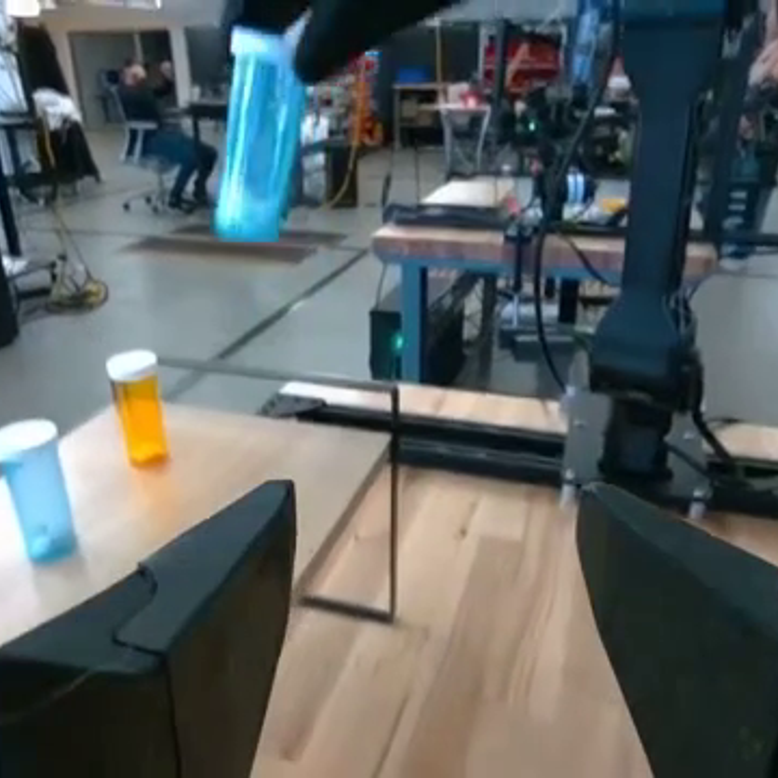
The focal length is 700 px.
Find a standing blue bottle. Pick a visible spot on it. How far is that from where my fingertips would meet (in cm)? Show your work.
Where the fingertips would meet: pixel (452, 517), depth ≈ 11.0 cm
Standing blue bottle: pixel (33, 487), depth ≈ 30.8 cm
Ahead = object depth - fingertip depth = 30.8 - 11.0 = 19.8 cm
Right of the fingertips ≈ -16.7 cm
Down from the fingertips ≈ 2.2 cm
Distance = √(ahead² + right² + down²) = √(19.8² + (-16.7)² + 2.2²) = 26.0 cm
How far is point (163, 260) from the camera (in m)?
4.610
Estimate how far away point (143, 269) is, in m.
4.458
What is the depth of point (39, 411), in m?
2.638
